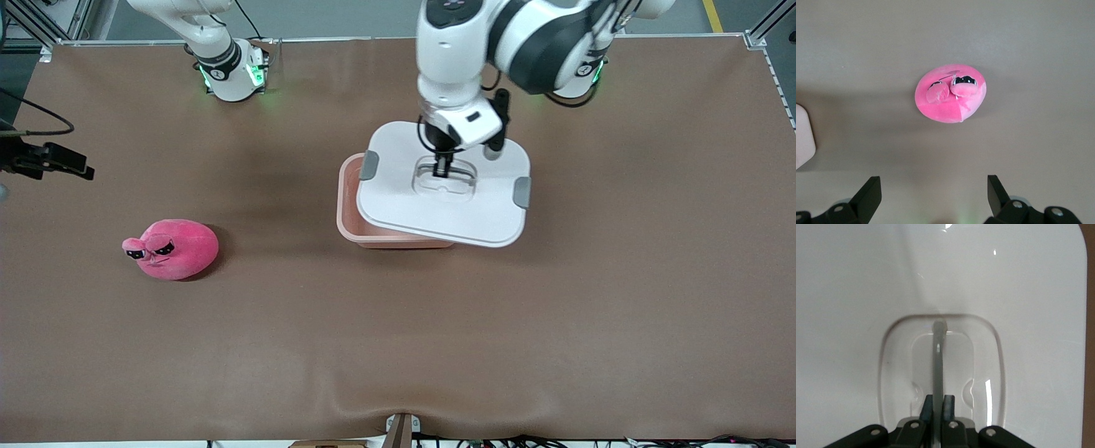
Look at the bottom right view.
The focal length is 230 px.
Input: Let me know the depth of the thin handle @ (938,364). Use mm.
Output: ~155mm
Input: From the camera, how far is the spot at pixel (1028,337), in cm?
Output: ~16.5cm
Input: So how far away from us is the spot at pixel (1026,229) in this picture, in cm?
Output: ~15.6cm
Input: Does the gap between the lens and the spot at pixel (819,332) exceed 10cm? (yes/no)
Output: Yes
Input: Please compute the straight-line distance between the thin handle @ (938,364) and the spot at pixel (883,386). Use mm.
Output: ~47mm
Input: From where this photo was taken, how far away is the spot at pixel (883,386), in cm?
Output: ~16.9cm
